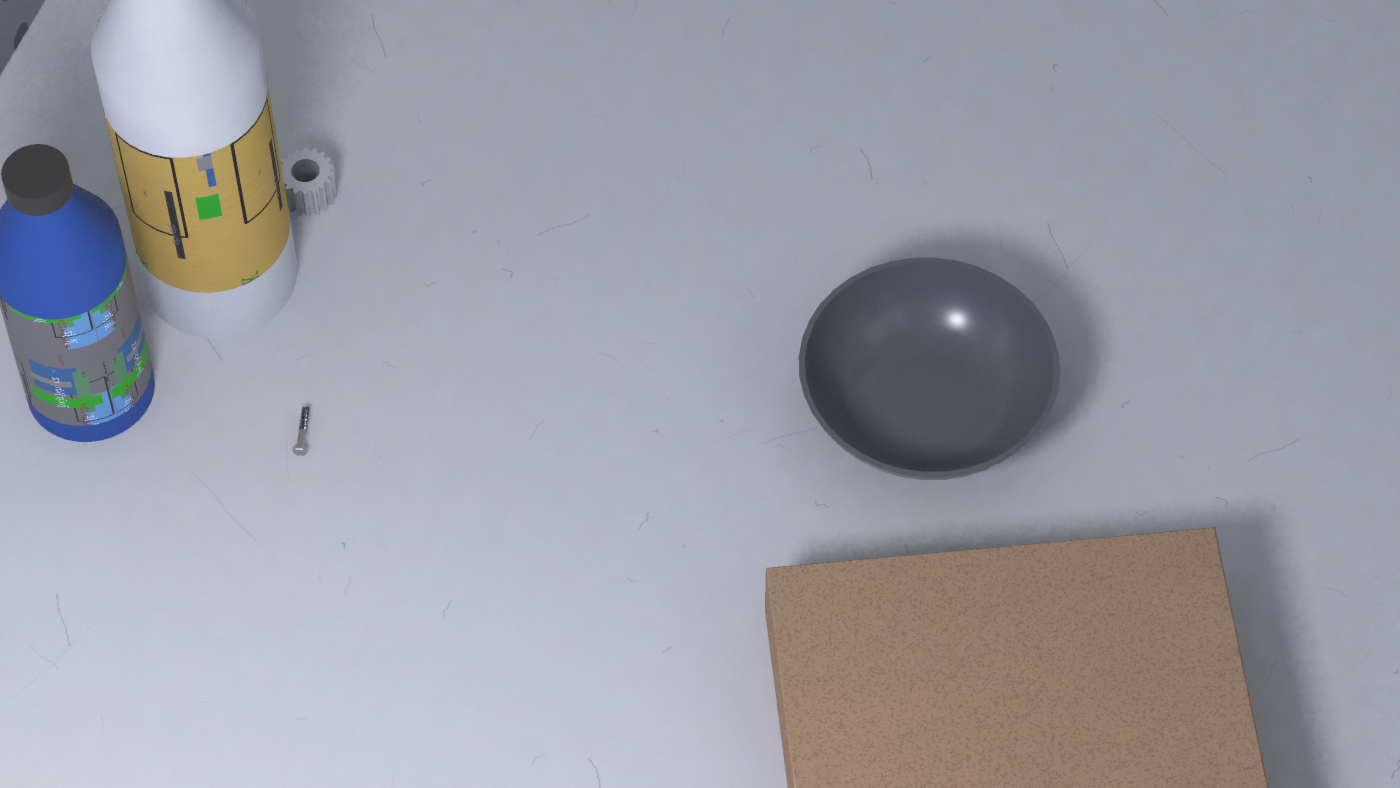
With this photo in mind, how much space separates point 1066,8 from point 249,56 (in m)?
0.469

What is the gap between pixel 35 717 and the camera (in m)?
1.722

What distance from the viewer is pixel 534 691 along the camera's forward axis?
1729 mm

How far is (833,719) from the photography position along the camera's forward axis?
65.94 inches

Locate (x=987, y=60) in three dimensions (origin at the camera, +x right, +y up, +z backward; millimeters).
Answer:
(147, 171, -1923)

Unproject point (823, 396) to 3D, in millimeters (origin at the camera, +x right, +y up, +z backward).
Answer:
(59, -1, -1792)

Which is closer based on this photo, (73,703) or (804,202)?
(73,703)

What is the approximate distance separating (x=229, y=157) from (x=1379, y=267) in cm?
56.9

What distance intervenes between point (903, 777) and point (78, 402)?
1.416 feet

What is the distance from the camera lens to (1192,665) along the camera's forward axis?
1689 mm

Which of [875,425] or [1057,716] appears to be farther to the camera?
[875,425]

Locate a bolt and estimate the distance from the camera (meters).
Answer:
(302, 432), 1.798 meters

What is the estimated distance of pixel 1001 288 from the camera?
1.809 metres

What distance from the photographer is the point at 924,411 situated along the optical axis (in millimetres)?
1805

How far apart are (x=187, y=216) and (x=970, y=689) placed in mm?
423

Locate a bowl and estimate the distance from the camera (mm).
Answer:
(929, 368), 1818 mm

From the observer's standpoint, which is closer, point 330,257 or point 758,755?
point 758,755

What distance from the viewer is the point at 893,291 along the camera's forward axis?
1821 mm

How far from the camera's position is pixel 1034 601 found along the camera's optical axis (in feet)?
5.600
